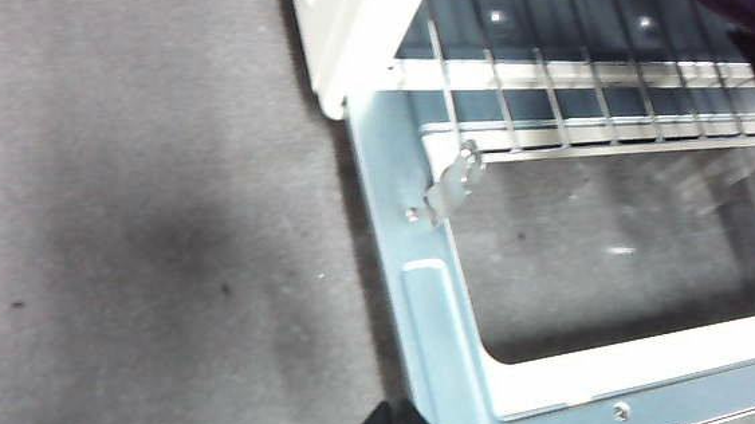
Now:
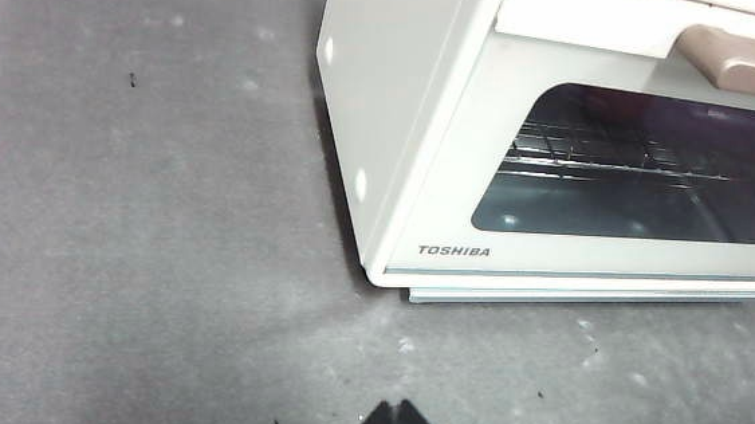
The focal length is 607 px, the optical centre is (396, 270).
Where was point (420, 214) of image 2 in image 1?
[385, 32]
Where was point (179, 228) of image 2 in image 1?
[79, 40]
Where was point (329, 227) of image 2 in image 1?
[274, 32]
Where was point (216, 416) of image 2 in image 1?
[154, 284]
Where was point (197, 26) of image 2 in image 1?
out of view
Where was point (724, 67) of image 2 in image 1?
out of view
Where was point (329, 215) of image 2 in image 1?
[273, 14]
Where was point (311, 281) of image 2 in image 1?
[256, 108]
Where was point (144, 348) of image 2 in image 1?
[55, 205]
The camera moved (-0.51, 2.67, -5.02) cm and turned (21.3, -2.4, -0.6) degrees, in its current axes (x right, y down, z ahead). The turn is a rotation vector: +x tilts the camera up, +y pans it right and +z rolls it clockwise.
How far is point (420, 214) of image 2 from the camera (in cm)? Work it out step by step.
Same point in image 1: (385, 32)
Lens distortion: small
With the camera's turn undone = (385, 32) rotated by (-21.3, 2.4, 0.6) degrees = (412, 269)
Disparity in y = 269 − 214 = 55 px
Pixels from centre = 269 − 270 = -1 px
Depth = (focal length × move down − pixels from centre × move ahead) ÷ disparity = (607 × 2.67 − (-1) × (-5.02)) ÷ 55 = (1620.69 − 5.02) ÷ 55 = 1615.67 ÷ 55 = 29.4 cm
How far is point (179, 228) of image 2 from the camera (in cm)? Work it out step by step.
Same point in image 1: (79, 40)
Lens distortion: small
With the camera's turn undone = (79, 40) rotated by (-21.3, 2.4, 0.6) degrees = (131, 275)
Disparity in x = 131 − 179 = -48 px
Pixels from centre = 131 − 396 = -265 px
Depth = (focal length × move right − pixels from centre × move ahead) ÷ disparity = (607 × (-0.51) − (-265) × (-5.02)) ÷ (-48) = (-309.57 − 1330.3) ÷ (-48) = -1639.87 ÷ (-48) = 34.2 cm
